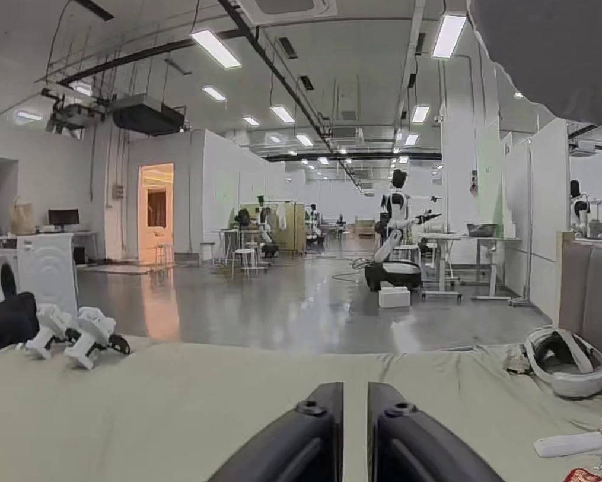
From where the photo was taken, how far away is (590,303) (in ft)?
2.260

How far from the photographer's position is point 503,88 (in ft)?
18.259

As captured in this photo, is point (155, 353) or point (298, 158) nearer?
point (155, 353)

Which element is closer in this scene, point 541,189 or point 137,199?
point 541,189

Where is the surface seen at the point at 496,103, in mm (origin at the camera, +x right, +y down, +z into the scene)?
(3578, -2647, 5293)

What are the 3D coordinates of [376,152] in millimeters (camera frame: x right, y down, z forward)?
(1656, -1993, 7298)

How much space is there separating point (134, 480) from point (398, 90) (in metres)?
8.339

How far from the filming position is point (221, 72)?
6803 mm

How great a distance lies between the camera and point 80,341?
92.0cm

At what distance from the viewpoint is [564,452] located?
390 mm

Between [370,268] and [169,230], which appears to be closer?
[370,268]

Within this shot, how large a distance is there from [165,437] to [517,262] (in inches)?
152.85

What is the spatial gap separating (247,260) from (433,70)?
17.389 feet

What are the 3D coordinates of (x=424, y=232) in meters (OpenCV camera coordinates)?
(1.568, -0.107, 4.091)

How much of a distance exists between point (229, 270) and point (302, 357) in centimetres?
533.5

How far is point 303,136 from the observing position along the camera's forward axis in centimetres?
775.4

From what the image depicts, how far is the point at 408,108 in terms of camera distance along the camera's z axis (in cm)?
712.1

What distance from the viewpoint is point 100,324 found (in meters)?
0.967

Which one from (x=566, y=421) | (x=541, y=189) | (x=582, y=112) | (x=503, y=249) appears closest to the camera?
(x=566, y=421)

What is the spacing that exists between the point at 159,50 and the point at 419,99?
533.6 centimetres

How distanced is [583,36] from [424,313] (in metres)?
2.883

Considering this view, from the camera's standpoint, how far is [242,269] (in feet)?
20.208

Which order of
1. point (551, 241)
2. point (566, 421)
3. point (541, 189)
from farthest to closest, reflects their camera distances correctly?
point (541, 189) > point (551, 241) > point (566, 421)
